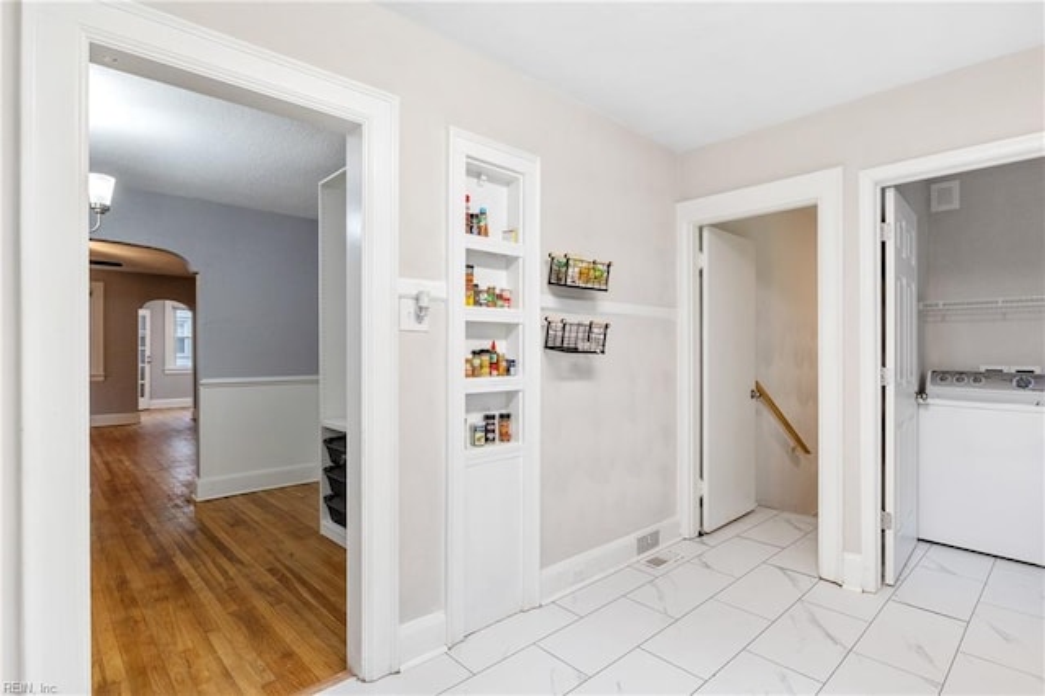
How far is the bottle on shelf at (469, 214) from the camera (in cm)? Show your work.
Edge pixels: (469, 194), (469, 233)
Real size ~ 17.4 cm
Apparent size = 233 - 194 = 39 px
Focal length ~ 520 px
Depth = focal length * real size / apparent size = 520 * 17.4 / 39 = 232.0 cm
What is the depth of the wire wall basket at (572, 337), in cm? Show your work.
Edge pixels: (544, 332), (607, 338)
Real size ~ 31.9 cm
Apparent size = sqrt((607 - 544)**2 + (338 - 332)**2) = 63 px
Depth = focal length * real size / apparent size = 520 * 31.9 / 63 = 263.3 cm
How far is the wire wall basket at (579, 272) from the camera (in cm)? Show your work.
Edge pixels: (548, 268), (610, 276)
Real size ~ 31.3 cm
Apparent size = sqrt((610 - 548)**2 + (276 - 268)**2) = 63 px
Depth = focal length * real size / apparent size = 520 * 31.3 / 63 = 258.3 cm
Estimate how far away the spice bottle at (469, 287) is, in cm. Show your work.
Edge pixels: (470, 264), (470, 306)
Real size ~ 18.4 cm
Apparent size = 306 - 264 = 42 px
Depth = focal length * real size / apparent size = 520 * 18.4 / 42 = 227.8 cm
